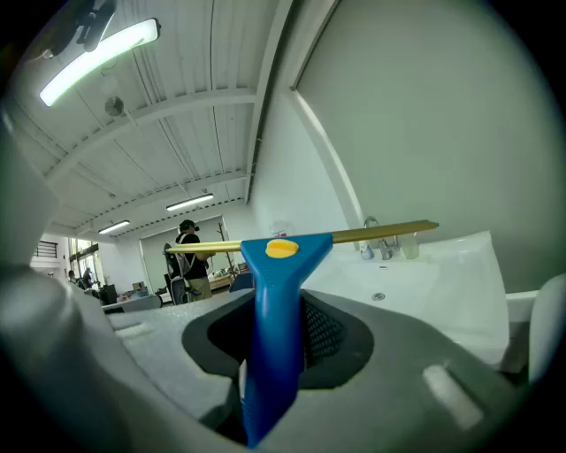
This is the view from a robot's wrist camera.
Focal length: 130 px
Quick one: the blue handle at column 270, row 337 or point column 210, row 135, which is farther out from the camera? Point column 210, row 135.
